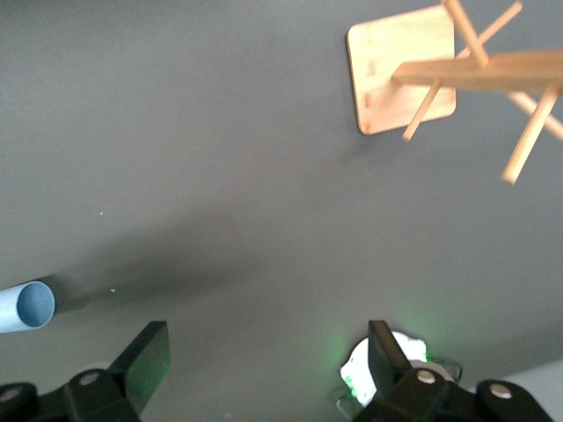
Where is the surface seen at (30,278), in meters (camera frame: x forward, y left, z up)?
(0.598, 0.450, -0.117)

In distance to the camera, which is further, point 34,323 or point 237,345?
point 237,345

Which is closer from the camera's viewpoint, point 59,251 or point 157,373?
point 157,373

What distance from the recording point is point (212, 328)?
67.1 centimetres

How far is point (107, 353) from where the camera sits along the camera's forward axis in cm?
66.9

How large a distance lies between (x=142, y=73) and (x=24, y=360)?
599 mm

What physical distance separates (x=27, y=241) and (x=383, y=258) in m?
0.633

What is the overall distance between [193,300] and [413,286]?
1.428 ft

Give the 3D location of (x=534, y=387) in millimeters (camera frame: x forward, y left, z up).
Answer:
(822, -610, -426)

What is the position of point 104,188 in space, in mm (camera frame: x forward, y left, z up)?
(553, 294, 39)

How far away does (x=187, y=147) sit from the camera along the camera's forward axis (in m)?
0.543

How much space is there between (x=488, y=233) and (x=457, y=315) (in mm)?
191

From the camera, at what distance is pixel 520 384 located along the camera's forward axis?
815mm

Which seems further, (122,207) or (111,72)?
(122,207)

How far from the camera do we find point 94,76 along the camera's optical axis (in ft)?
1.621

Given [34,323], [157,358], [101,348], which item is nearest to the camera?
[157,358]

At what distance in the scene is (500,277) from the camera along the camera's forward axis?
27.37 inches

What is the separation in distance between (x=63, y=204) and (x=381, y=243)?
557 mm

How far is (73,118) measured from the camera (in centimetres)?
51.1

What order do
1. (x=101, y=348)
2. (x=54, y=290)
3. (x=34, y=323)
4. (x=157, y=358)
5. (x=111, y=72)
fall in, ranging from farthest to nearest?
(x=101, y=348)
(x=54, y=290)
(x=34, y=323)
(x=111, y=72)
(x=157, y=358)

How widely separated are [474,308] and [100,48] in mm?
832

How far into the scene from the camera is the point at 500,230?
65.6 cm

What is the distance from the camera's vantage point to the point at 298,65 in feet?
1.690
